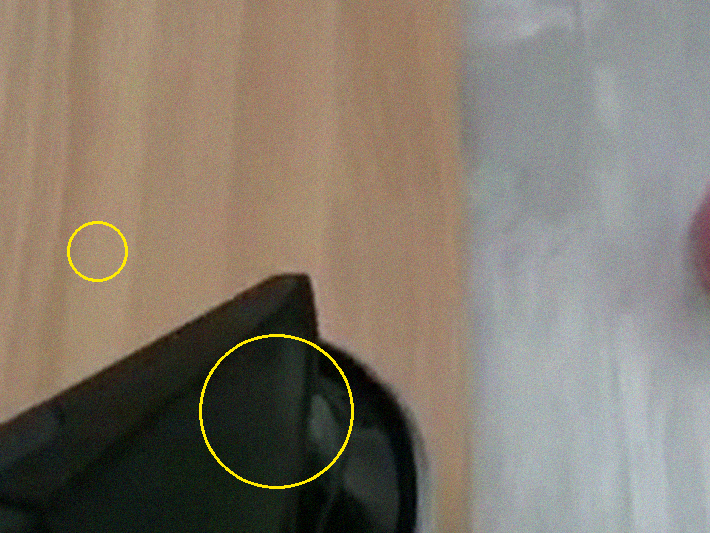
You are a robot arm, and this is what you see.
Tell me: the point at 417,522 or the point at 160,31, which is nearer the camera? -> The point at 417,522
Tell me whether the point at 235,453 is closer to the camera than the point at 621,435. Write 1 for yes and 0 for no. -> 1
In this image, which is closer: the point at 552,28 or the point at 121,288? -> The point at 121,288
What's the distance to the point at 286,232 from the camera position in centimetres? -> 34 cm
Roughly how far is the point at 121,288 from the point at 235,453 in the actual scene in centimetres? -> 26 cm
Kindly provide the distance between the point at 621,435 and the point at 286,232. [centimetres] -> 14 cm
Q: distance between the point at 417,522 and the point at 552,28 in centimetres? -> 30 cm
